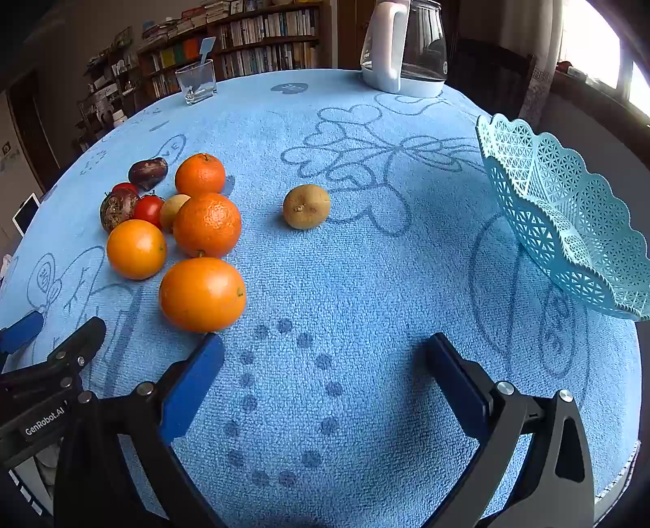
Of the spot at (192, 91) and the spot at (497, 299), which has the smaller depth? the spot at (497, 299)
Hey, which is nearer the camera, the spot at (347, 478) or the spot at (333, 137)? the spot at (347, 478)
How far do you reckon the spot at (489, 368) is from the spot at (161, 107), in inches? A rough figure will do. 24 in
